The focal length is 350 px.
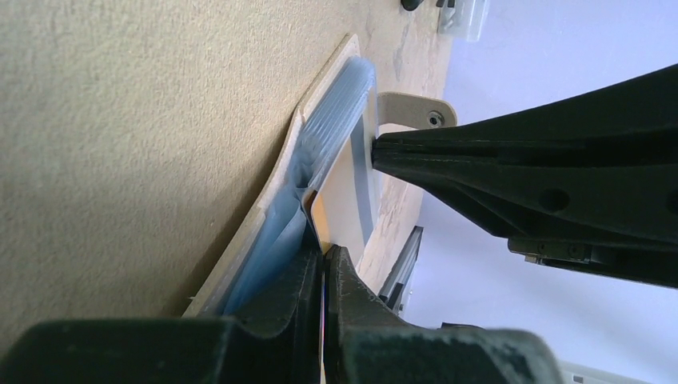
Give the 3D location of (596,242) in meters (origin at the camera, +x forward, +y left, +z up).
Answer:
(0.124, -0.092, -0.018)

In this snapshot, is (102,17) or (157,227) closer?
(102,17)

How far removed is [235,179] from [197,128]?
0.072 ft

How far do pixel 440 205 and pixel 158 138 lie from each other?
646 mm

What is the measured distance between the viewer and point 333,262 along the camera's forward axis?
11.6cm

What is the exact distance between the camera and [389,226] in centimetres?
37.0

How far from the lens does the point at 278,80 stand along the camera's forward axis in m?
0.112

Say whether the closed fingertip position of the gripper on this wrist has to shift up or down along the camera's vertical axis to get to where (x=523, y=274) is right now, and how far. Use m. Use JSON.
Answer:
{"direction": "down", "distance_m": 0.126}

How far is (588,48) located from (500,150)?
0.540 m

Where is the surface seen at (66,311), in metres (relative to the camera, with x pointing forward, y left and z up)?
(0.063, 0.051, -0.022)

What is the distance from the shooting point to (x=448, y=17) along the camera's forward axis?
0.372m

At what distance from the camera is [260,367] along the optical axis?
1.82 inches

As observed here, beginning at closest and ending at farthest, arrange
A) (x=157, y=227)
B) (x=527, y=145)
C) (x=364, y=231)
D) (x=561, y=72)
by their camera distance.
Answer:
1. (x=157, y=227)
2. (x=527, y=145)
3. (x=364, y=231)
4. (x=561, y=72)

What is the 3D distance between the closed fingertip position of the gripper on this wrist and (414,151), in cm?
5.9

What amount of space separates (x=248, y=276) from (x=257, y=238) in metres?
0.011

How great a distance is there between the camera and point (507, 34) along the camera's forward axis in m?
0.558

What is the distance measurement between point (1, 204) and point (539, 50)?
0.657m

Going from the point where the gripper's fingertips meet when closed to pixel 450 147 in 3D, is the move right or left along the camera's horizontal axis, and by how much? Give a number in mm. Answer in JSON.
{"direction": "right", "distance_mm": 52}

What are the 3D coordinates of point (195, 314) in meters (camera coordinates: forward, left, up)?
(0.085, 0.037, -0.030)

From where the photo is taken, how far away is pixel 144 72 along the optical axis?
2.65 inches

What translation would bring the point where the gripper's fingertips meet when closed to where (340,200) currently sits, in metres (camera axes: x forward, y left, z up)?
(0.005, -0.006, 0.021)

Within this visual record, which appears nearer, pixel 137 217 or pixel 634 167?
pixel 137 217

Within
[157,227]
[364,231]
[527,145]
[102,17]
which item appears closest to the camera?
[102,17]

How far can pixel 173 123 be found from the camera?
0.252 feet

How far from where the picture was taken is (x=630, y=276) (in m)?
0.129

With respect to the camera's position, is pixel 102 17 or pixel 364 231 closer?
pixel 102 17

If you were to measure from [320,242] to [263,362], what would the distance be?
0.091 metres
